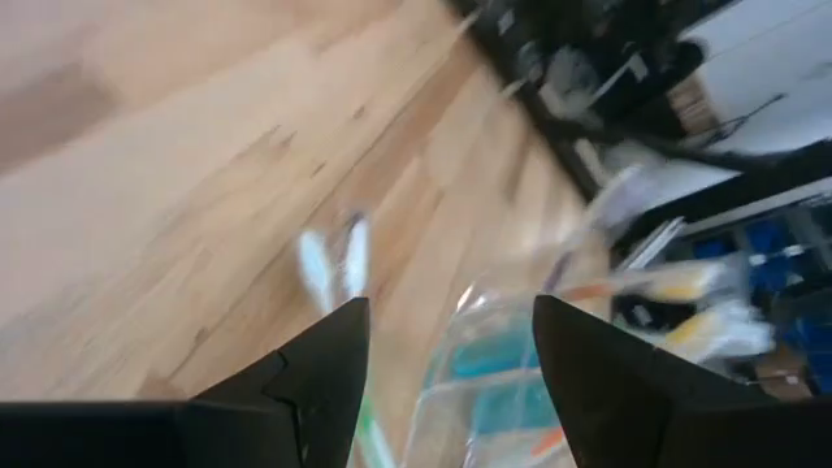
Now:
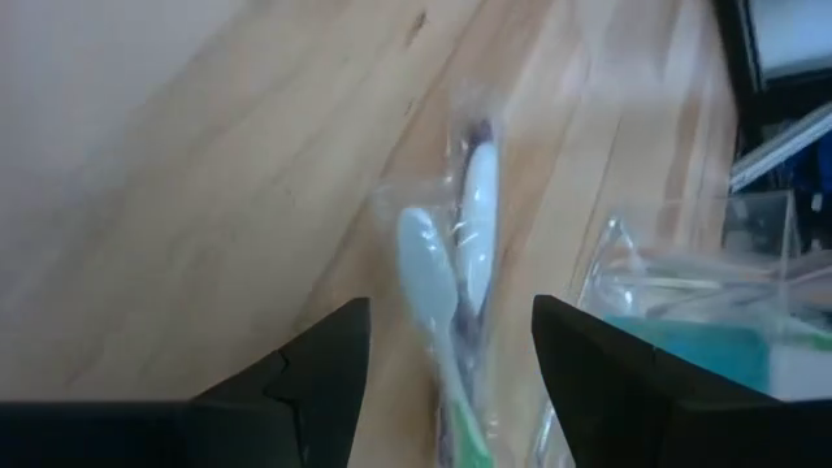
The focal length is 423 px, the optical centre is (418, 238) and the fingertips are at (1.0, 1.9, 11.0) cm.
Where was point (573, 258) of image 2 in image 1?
[439, 311]
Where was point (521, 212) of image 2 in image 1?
[391, 270]
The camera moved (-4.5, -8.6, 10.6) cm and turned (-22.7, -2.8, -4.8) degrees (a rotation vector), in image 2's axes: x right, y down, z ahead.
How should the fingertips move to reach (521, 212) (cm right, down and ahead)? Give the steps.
Same point in image 1: (391, 270)
Lens distortion: small
Without the rotation = (391, 270) rotated by (22.7, 2.8, 4.8) degrees = (416, 96)
Disparity in y = 96 - 212 = -116 px
Pixels from centre = 96 - 238 = -142 px
Depth = (focal length * move down - pixels from centre * move ahead) / disparity = (423 * (-8.6) - (-142) * 10.6) / (-116) = (-3637.8 - (-1505.2)) / (-116) = -2132.6 / (-116) = 18.4 cm
Right of the camera = (x - centre x) * depth / focal length = (521 - 418) * 18.4 / 423 = 4.5 cm
Down from the camera = (y - centre y) * depth / focal length = (212 - 238) * 18.4 / 423 = -1.1 cm
Offset = (right, down, depth) - fingertips = (4.5, -1.1, 18.4) - (1.0, 1.9, 11.0) = (3.5, -3.0, 7.4) cm
Between the fingers? no
